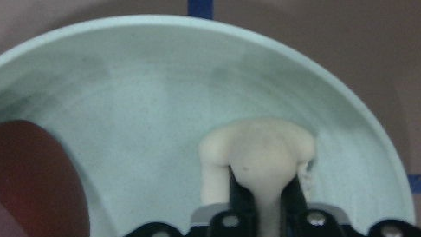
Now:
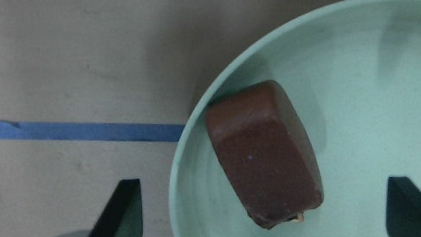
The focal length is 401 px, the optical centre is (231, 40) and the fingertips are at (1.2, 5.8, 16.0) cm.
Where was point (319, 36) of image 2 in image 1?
[83, 65]
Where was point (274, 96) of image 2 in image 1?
out of view
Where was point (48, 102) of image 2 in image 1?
out of view
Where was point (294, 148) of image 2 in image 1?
[4, 210]
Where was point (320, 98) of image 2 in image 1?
[103, 138]
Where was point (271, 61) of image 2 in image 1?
[27, 95]
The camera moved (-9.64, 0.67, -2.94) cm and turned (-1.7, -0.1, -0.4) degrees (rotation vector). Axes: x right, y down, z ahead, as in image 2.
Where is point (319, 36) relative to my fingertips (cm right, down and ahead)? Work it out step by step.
In image 1: (83, 65)
Lens distortion: small
With the camera's turn undone = (83, 65) rotated by (1.7, 0.1, 0.4) degrees = (84, 52)
Parallax in x = 84 - 319 = -235 px
Pixels from centre = 84 - 231 = -147 px
Depth = (focal length × move right - pixels from centre × move ahead) / parallax = (401 × (-9.64) - (-147) × (-2.94)) / (-235) = (-3865.64 - 432.18) / (-235) = -4297.82 / (-235) = 18.3 cm
Right of the camera = (x - centre x) × depth / focal length = (319 - 231) × 18.3 / 401 = 4.0 cm
Down from the camera = (y - centre y) × depth / focal length = (36 - 40) × 18.3 / 401 = -0.2 cm
Offset = (right, down, depth) - fingertips = (4.0, -0.2, 18.3) - (1.2, 5.8, 16.0) = (2.8, -6.0, 2.3) cm
Would closing now pinch that exact spot? no
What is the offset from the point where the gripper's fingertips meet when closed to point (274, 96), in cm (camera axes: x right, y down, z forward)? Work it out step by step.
In image 1: out of view, so can't triangulate
Depth by eye ≈ 16.0 cm
Right of the camera = (x - centre x) × depth / focal length = (274 - 231) × 16.0 / 401 = 1.7 cm
Down from the camera = (y - centre y) × depth / focal length = (96 - 40) × 16.0 / 401 = 2.2 cm
Offset = (right, down, depth) - fingertips = (1.7, 2.2, 16.0) - (1.2, 5.8, 16.0) = (0.5, -3.6, 0.0) cm
Would closing now pinch that exact spot? no
